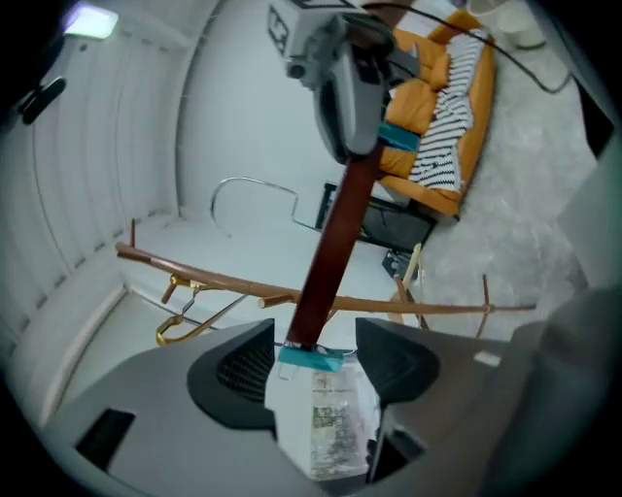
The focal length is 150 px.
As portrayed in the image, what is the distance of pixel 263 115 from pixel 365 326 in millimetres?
1610

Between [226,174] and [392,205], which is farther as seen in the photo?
[226,174]

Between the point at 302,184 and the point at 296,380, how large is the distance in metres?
1.542

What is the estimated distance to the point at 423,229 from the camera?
3.837ft

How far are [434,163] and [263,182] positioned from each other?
4.684 ft

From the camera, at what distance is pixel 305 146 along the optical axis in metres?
1.157

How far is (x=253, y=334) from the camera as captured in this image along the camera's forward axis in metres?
0.063

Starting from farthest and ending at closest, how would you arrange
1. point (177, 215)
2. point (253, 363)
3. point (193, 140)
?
point (177, 215)
point (193, 140)
point (253, 363)

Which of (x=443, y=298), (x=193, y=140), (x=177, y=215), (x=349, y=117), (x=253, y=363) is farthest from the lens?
(x=177, y=215)

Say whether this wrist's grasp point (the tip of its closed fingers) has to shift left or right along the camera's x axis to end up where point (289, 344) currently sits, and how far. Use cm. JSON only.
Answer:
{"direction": "left", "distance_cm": 2.8}

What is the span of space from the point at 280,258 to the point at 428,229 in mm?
1405

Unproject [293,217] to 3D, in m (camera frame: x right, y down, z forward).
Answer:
(-0.194, -0.306, 1.469)

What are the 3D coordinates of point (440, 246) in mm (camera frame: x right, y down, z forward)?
(1125, -16, 1047)

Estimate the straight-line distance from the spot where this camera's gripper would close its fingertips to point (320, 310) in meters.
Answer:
0.005

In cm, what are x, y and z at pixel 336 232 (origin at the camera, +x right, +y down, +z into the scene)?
(1.9, -1.2, 10.9)

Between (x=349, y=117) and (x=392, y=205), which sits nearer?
(x=349, y=117)

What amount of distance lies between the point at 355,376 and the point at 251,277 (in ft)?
3.945

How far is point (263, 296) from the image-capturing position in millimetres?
304

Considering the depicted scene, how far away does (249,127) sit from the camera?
1.061m

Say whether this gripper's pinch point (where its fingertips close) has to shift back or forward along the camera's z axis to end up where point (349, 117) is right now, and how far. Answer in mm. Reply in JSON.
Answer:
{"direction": "back", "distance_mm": 25}

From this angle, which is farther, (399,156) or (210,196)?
(210,196)

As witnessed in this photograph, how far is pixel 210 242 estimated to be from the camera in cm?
124.2

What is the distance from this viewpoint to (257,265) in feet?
3.818

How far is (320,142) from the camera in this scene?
3.727 feet

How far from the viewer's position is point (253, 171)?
1267 millimetres

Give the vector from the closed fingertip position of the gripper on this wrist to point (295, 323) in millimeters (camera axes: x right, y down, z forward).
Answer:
(-21, 9, 3)

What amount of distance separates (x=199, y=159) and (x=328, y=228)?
1.844 m
